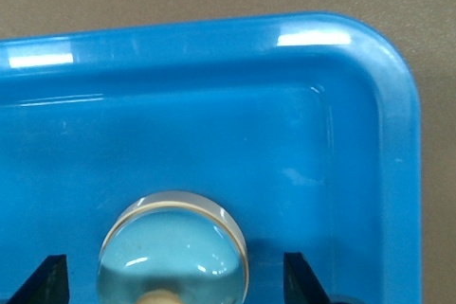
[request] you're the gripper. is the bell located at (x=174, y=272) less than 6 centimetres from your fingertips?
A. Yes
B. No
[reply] A
